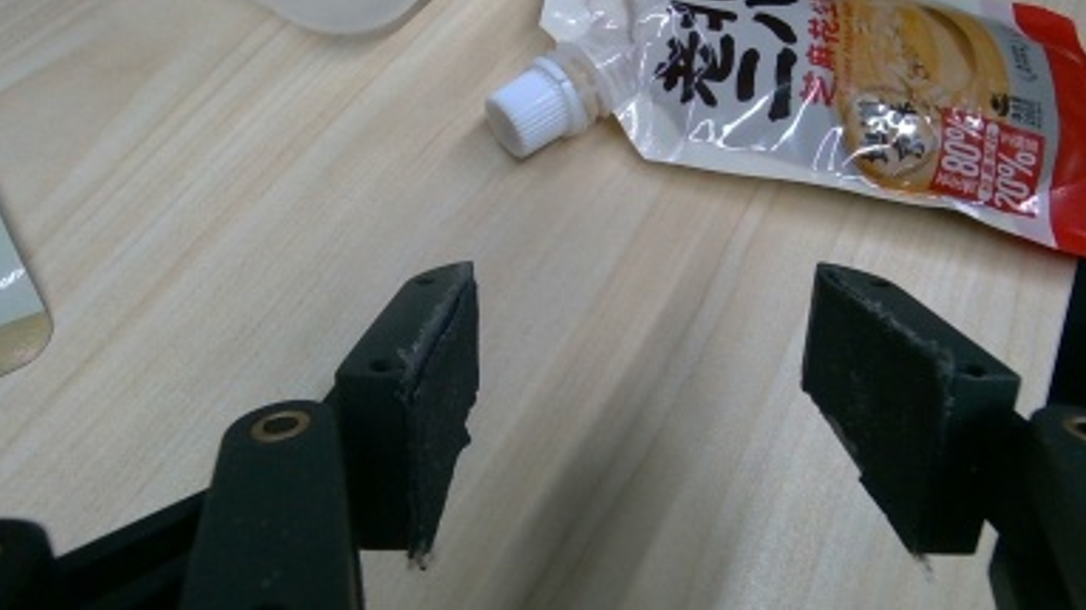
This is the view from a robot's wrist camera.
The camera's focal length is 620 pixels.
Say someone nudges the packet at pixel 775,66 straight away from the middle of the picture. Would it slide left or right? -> right
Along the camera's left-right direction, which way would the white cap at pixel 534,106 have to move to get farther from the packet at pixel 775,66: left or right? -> left
